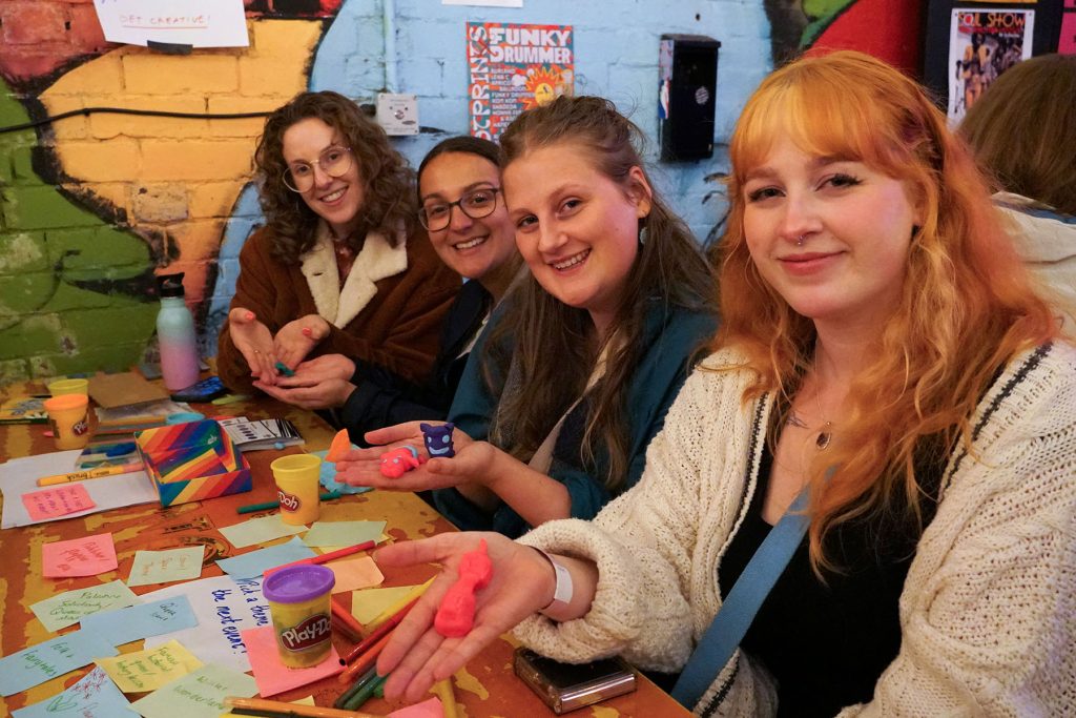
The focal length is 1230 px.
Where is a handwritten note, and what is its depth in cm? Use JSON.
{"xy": [218, 618], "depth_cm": 123.7}
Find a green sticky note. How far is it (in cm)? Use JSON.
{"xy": [82, 603], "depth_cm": 127.4}
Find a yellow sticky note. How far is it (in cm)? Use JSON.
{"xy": [149, 668], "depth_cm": 115.4}
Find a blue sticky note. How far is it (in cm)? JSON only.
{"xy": [142, 620], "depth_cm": 123.3}
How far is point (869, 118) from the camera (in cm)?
113.7
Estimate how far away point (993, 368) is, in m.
1.119
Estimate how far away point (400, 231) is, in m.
2.142
